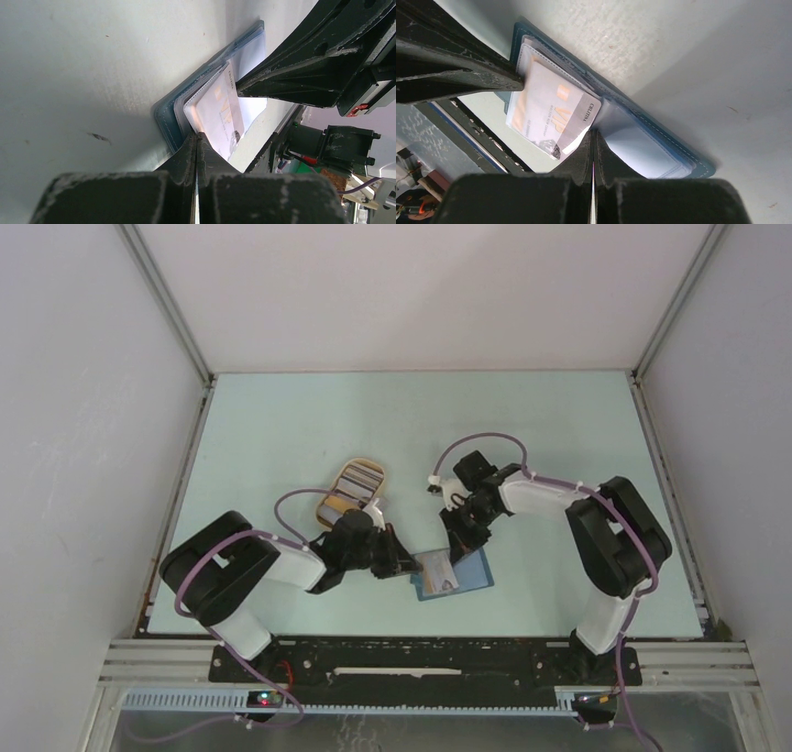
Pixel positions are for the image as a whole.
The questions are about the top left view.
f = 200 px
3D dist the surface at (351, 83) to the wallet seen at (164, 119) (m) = 0.132
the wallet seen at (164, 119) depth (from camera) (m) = 0.123
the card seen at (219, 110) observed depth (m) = 0.165
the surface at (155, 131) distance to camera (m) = 0.128
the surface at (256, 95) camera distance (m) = 0.182
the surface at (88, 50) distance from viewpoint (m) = 0.085
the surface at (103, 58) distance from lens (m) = 0.090
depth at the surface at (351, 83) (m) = 0.140
